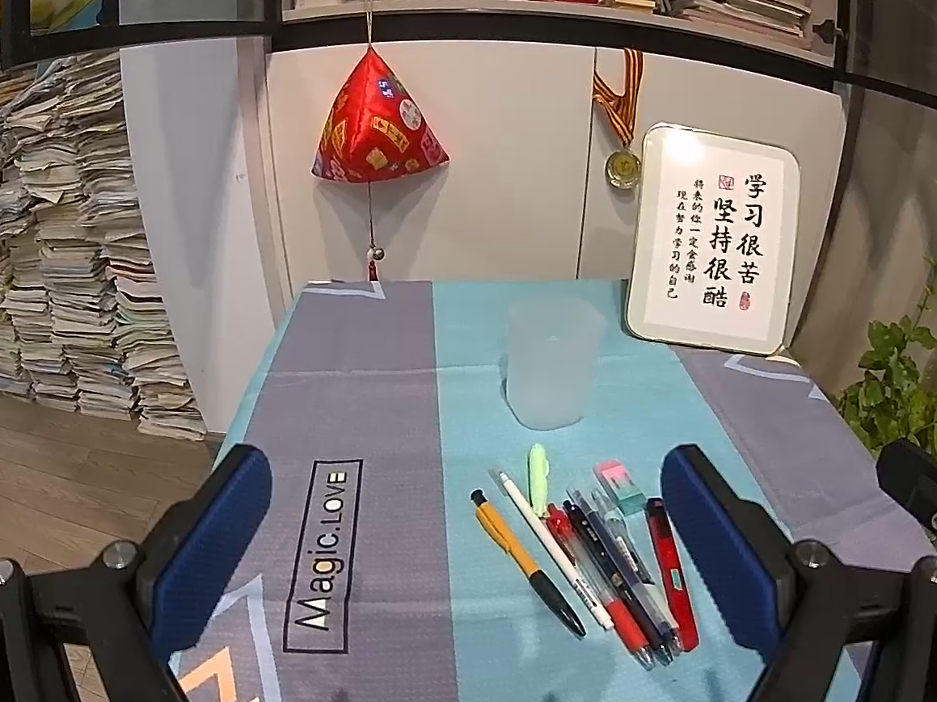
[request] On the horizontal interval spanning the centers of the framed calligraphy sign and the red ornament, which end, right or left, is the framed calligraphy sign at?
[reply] right
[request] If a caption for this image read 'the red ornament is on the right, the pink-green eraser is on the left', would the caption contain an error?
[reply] yes
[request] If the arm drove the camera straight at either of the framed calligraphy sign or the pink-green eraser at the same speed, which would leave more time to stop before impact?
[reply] the framed calligraphy sign
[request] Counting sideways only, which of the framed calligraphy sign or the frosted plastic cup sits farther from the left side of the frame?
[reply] the framed calligraphy sign
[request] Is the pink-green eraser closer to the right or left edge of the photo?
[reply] right
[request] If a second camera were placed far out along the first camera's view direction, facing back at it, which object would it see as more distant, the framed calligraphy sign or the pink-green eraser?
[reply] the pink-green eraser
